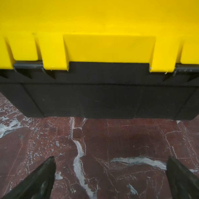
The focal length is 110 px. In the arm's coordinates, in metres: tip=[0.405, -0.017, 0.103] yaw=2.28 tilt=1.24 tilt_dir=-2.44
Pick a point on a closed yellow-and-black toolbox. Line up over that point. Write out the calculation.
Closed yellow-and-black toolbox: pixel (108, 96)
Where the gripper would land: (109, 183)
Gap right in the picture ~ -0.004 m
Gap up in the picture ~ 0.089 m
Picture right, in the arm's axes = (cos(yaw), sin(yaw)) = (cos(2.28), sin(2.28)) = (-0.651, 0.759)
Picture up, in the arm's axes = (-sin(yaw), cos(yaw)) = (-0.759, -0.651)
Move = gap right * picture right + gap up * picture up = -0.004 * (-0.651, 0.759) + 0.089 * (-0.759, -0.651) = (-0.065, -0.061) m
Target = tip + move = (0.405, -0.017) + (-0.065, -0.061) = (0.340, -0.078) m
Distance to move = sqrt((-0.065)**2 + (-0.061)**2) = 0.089 m
Lined up to begin with (within 0.02 m)? 0.089 >= 0.02, so no
